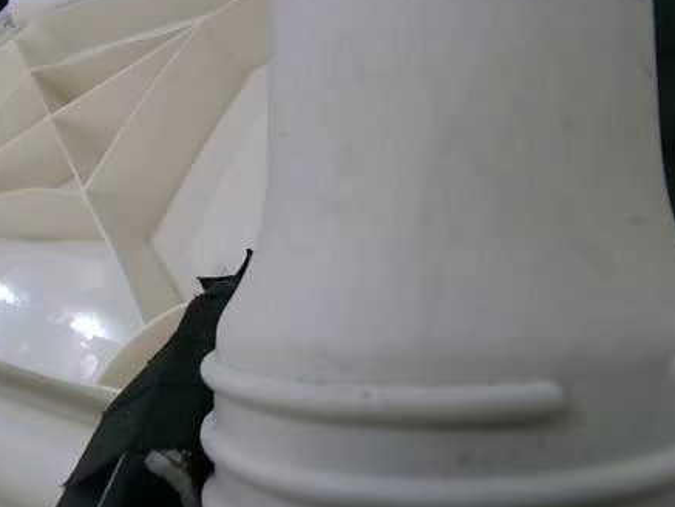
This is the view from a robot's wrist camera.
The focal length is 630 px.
The point at 640,67 has a depth from the camera of 5.5cm.
The range from the camera to the point at 292,36 is 6.1cm.
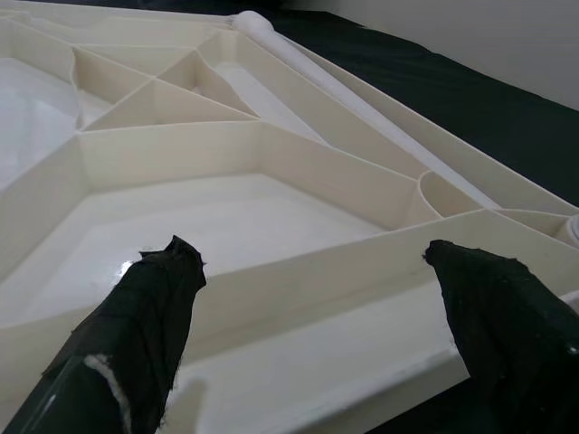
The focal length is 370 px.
The point at 361,186 has a depth from the camera of 20.7cm.
The range from the camera to the point at 319,315 is 15.2cm.
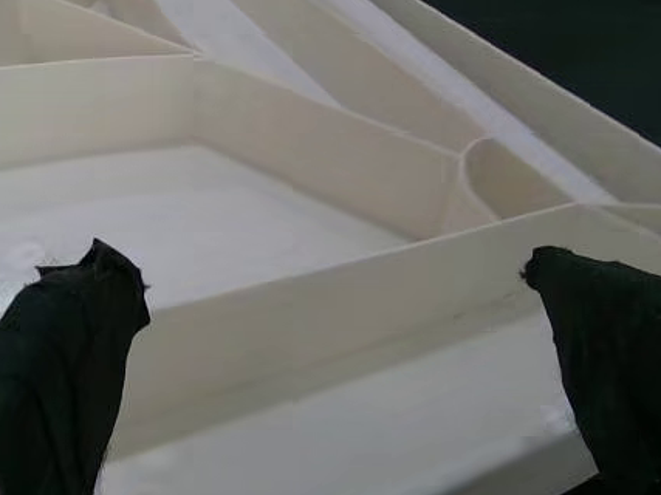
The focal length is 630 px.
The point at 68,461 has a depth from the camera of 7.2cm.
The range from the camera to the point at 587,320 is 8.8cm.
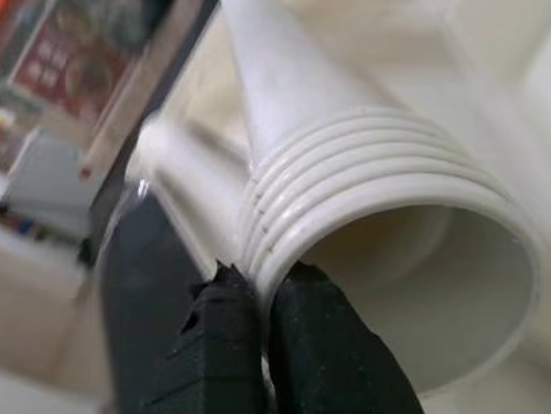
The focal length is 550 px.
The point at 166,395 has a depth from the camera of 6.5cm.
The range from the camera to the point at 519,322 is 10.1cm.
